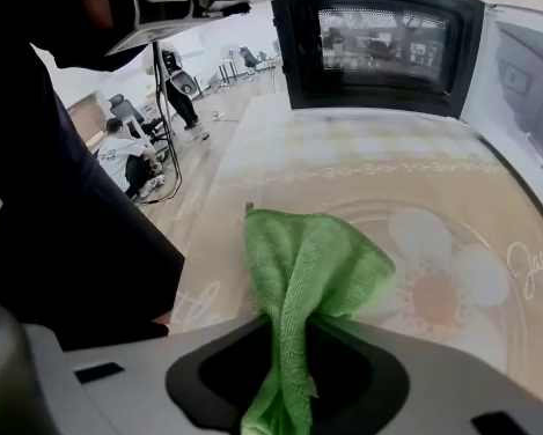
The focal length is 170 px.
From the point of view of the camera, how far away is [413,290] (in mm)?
100

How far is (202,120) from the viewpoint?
2.940 metres

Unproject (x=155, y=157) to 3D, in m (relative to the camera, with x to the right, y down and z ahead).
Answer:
(-1.572, -0.819, 2.136)

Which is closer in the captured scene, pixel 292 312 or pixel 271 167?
pixel 292 312

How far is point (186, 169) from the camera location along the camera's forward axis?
1929mm

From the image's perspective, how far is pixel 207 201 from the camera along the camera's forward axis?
0.222m

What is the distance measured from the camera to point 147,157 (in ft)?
6.647

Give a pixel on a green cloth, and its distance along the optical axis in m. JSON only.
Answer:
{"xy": [315, 266], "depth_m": 0.105}

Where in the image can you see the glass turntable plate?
(469, 240)

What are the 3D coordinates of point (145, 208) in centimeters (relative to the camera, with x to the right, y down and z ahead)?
(-135.2, -10.9, 169.0)

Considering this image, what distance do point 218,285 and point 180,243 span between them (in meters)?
1.280

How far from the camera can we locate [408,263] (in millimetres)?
114

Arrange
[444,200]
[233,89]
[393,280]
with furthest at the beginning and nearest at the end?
1. [233,89]
2. [444,200]
3. [393,280]

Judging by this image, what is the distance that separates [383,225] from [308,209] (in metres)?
0.074

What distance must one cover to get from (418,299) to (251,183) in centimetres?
21.1

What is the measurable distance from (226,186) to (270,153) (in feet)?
0.278

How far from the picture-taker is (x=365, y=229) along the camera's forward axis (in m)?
0.142

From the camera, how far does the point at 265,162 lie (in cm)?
24.5

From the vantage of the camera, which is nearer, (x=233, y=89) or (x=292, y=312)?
(x=292, y=312)
